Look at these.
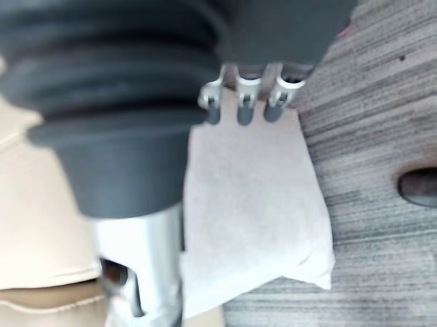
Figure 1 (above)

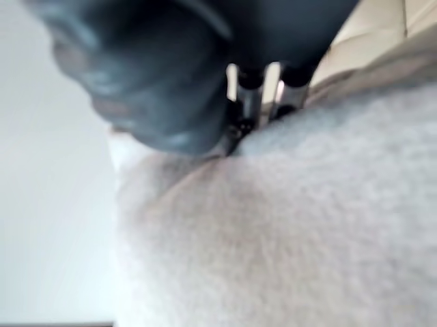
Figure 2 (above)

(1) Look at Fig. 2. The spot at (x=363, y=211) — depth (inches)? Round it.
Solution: Estimated at 3 inches.
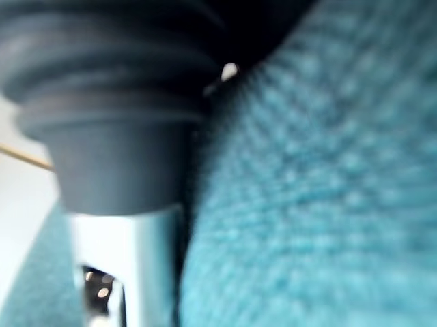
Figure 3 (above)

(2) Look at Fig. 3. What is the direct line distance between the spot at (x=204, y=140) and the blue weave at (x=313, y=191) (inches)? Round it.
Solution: 2 inches or so.
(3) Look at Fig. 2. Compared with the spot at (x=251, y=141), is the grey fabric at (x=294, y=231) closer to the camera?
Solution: Yep
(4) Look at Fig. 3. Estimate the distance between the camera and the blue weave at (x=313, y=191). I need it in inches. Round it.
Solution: Roughly 2 inches from the viewpoint.
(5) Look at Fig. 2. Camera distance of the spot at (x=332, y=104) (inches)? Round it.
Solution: Maybe 3 inches.
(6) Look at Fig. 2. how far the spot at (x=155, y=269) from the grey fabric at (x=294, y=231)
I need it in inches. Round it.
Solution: Somewhere around 2 inches.
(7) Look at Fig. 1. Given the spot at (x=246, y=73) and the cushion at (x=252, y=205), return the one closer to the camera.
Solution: the spot at (x=246, y=73)
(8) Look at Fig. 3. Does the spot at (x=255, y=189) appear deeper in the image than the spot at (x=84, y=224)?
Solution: Nope
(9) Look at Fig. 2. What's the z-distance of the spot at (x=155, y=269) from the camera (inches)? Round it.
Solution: It's 3 inches away.
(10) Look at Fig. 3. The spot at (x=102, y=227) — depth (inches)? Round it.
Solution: The depth is 4 inches.
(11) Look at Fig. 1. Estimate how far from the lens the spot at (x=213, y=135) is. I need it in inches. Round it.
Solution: Close to 10 inches.
